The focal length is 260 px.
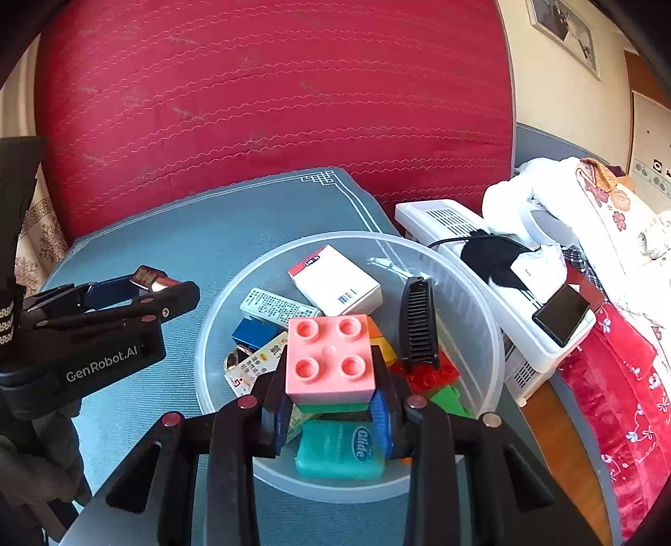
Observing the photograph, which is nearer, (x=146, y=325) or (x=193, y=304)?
(x=146, y=325)

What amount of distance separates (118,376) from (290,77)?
2.241 ft

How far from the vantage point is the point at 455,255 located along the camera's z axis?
462mm

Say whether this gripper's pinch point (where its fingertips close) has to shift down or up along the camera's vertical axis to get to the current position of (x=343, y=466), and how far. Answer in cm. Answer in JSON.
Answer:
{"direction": "down", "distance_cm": 5.9}

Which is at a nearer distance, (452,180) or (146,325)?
(146,325)

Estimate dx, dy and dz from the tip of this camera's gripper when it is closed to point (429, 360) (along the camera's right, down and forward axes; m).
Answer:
(0.059, 0.008, 0.016)

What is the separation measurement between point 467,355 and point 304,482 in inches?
5.92

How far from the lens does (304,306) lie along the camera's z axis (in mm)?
200

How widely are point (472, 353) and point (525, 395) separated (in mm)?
376

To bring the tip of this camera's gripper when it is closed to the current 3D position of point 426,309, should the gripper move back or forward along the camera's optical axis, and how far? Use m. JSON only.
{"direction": "forward", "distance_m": 0.050}

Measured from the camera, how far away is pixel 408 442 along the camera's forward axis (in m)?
0.064

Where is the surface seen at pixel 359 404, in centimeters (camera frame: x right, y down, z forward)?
(1.1, 4.5, 9.2)

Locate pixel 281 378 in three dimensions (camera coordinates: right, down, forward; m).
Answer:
(-0.018, 0.034, 0.090)

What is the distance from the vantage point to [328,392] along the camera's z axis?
0.082m

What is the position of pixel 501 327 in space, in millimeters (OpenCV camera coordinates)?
(288, 68, 361)

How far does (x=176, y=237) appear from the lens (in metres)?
0.375

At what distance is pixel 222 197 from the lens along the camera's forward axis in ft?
1.593

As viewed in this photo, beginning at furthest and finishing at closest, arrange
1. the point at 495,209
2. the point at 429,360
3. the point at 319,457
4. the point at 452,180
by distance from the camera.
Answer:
1. the point at 452,180
2. the point at 495,209
3. the point at 429,360
4. the point at 319,457

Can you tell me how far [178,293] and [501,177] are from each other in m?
1.092

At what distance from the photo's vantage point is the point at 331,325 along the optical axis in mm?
98

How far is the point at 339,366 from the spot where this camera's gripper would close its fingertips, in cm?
4.4

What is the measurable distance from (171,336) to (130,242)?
0.322m

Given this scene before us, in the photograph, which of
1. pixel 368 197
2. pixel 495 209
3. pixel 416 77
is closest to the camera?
pixel 368 197

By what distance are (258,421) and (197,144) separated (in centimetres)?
66.4

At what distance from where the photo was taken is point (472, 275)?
0.418 meters

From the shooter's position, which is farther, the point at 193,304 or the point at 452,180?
the point at 452,180

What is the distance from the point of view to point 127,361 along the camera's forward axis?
0.074 metres
